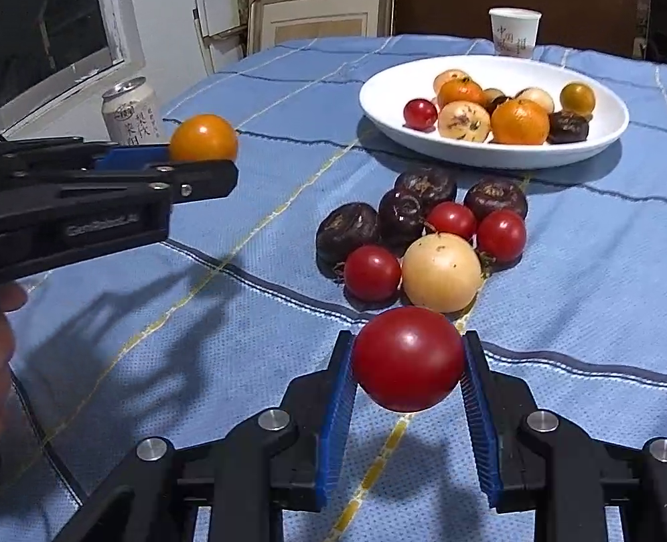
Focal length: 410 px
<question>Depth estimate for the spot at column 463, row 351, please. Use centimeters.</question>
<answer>I'd say 10.6 cm.</answer>
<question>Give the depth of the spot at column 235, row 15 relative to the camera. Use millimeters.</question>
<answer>About 1480 mm from the camera.</answer>
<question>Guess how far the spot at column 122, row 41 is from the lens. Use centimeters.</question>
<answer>The spot at column 122, row 41 sits about 119.8 cm away.</answer>
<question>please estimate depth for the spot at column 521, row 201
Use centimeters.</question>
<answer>Somewhere near 23.4 cm.</answer>
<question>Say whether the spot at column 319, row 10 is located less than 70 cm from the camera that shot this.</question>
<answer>No</answer>
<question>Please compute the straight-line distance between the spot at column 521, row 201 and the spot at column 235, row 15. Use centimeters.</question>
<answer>The distance is about 171.0 cm.</answer>
